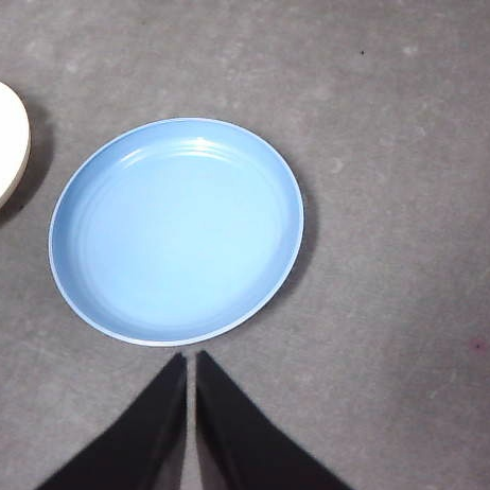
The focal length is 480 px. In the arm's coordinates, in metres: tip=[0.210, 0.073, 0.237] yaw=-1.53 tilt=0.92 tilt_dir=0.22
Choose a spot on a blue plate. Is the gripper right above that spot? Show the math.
Blue plate: pixel (176, 230)
Where the gripper would land: (264, 468)
Error right in the image ≈ -0.057 m
Error up in the image ≈ 0.177 m
Image right, in the arm's axes = (cos(yaw), sin(yaw)) = (cos(-1.53), sin(-1.53)) = (0.041, -0.999)
Image up, in the arm's axes = (-sin(yaw), cos(yaw)) = (0.999, 0.041)
Move = error right × image right + error up × image up = -0.057 × (0.041, -0.999) + 0.177 × (0.999, 0.041) = (0.174, 0.064) m
Goal = tip + move = (0.210, 0.073) + (0.174, 0.064) = (0.384, 0.137) m
Length of the move = √(0.174² + 0.064²) = 0.185 m
Lined up (within 0.02 m)? 0.185 ≥ 0.02, so no
